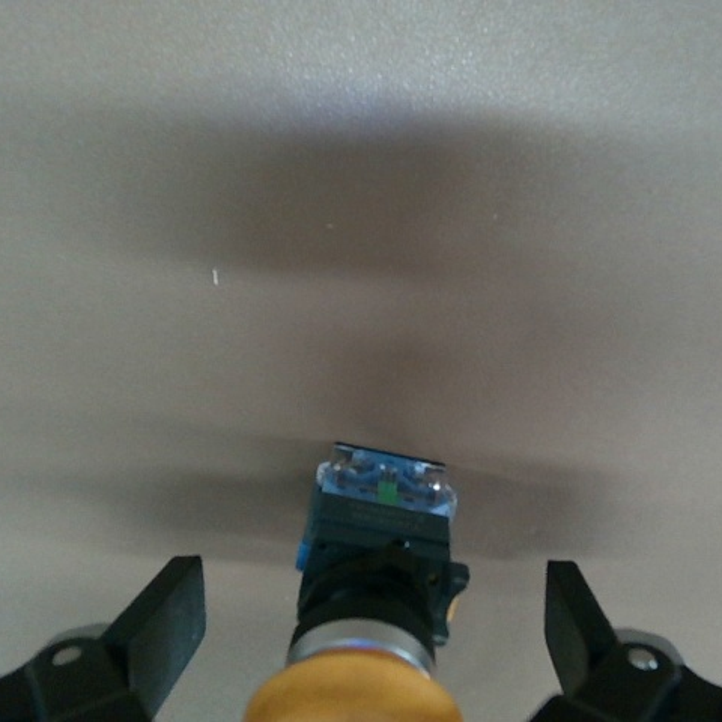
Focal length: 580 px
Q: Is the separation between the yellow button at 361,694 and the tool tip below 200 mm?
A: yep
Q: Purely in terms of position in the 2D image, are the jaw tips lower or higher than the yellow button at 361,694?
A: higher
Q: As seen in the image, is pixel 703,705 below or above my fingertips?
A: below
